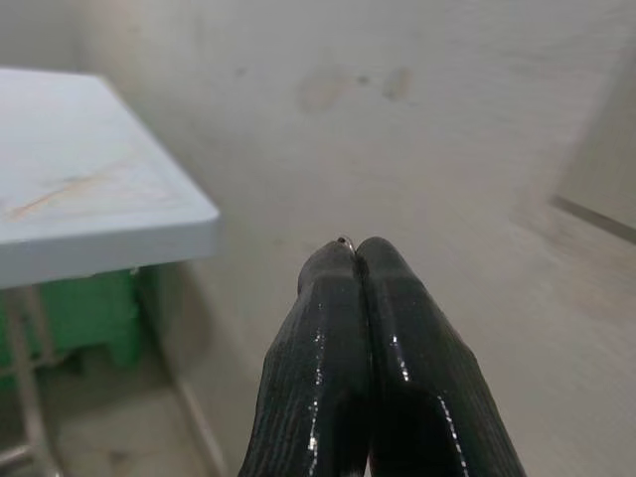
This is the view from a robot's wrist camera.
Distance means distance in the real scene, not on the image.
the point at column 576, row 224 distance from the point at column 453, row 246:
8.3 centimetres
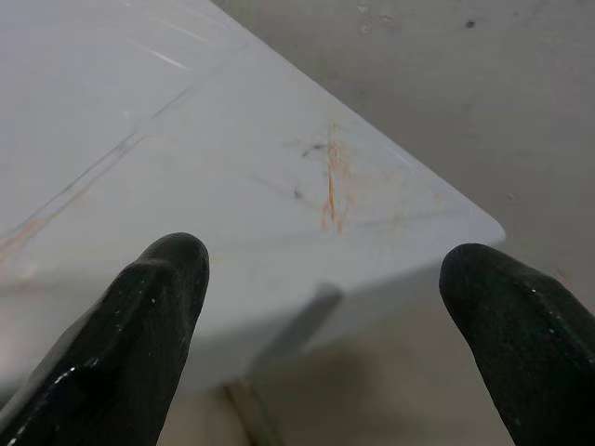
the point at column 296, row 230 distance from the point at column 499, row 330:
11.7 centimetres
